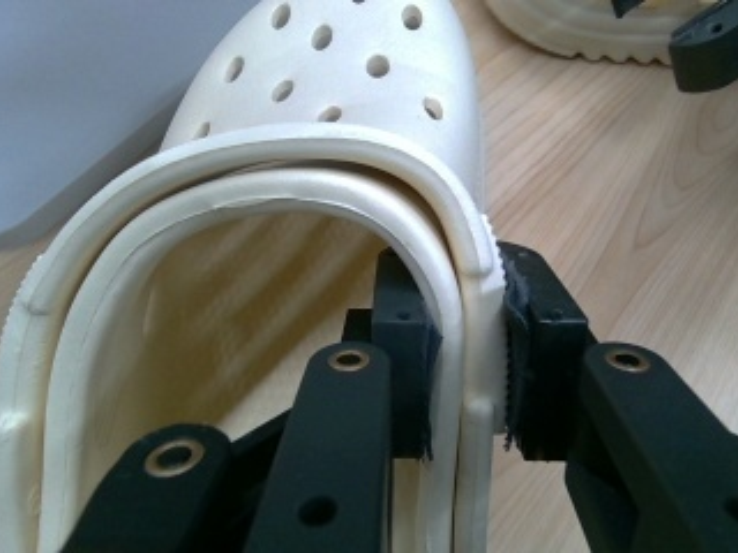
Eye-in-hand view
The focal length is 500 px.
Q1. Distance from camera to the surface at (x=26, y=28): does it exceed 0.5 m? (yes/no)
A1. no

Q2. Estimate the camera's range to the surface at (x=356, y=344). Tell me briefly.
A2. The depth is 0.079 m.

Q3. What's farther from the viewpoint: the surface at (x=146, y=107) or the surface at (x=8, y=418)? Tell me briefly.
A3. The surface at (x=146, y=107) is further away.

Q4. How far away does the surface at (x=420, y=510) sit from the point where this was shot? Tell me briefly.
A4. It's about 0.088 m away.

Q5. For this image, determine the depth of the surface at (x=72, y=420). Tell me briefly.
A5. It's 0.093 m away.

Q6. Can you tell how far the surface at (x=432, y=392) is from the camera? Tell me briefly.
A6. Depth: 0.086 m.

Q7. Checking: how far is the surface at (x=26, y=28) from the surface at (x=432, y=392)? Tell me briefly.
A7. roughly 0.230 m

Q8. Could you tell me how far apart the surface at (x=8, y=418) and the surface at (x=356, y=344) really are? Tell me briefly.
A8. It's about 0.063 m.

